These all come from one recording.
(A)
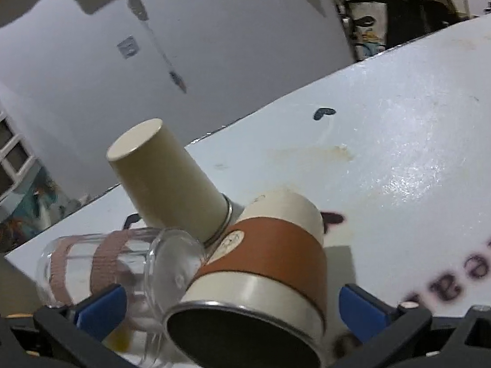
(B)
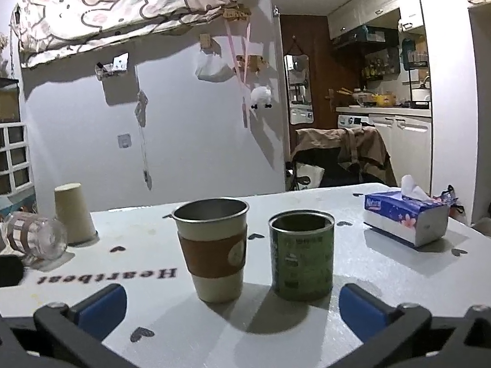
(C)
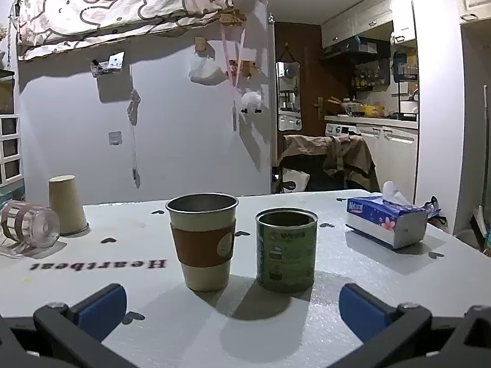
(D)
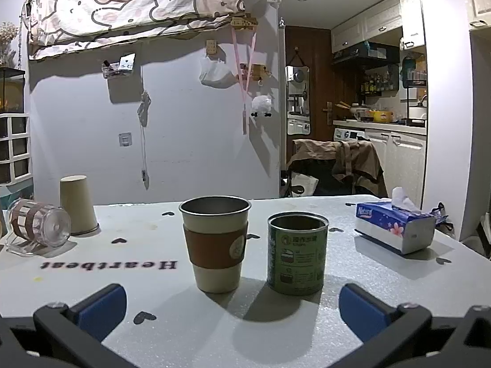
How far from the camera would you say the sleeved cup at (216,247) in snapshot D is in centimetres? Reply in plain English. The estimated depth of the sleeved cup at (216,247) in snapshot D from the camera is 36.0 centimetres.
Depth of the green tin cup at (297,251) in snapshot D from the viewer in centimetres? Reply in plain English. In camera coordinates, the green tin cup at (297,251) in snapshot D has a depth of 35.8 centimetres.
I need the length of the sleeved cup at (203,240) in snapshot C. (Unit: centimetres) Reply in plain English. The true length of the sleeved cup at (203,240) in snapshot C, not its pixel size, is 12.0 centimetres.
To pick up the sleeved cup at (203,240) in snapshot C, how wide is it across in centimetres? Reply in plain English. The sleeved cup at (203,240) in snapshot C has a width of 6.8 centimetres.
